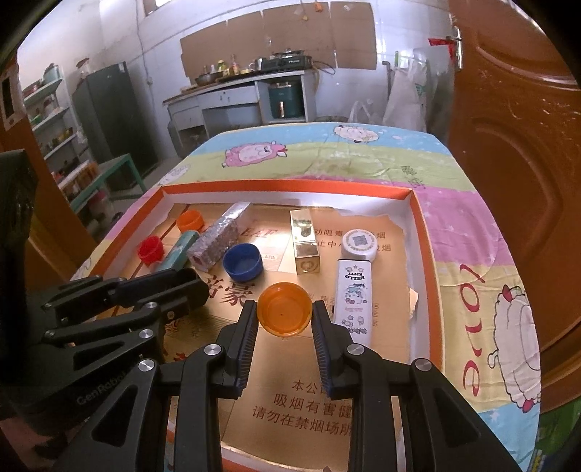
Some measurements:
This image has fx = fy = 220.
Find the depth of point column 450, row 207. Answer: Roughly 210 millimeters.
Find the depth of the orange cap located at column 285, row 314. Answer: Roughly 119 millimeters.
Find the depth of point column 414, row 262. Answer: Roughly 155 millimeters.
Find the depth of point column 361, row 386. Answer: Roughly 60 millimeters.
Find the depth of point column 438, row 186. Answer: Roughly 240 millimeters.
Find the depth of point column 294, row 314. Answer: Roughly 118 millimeters.
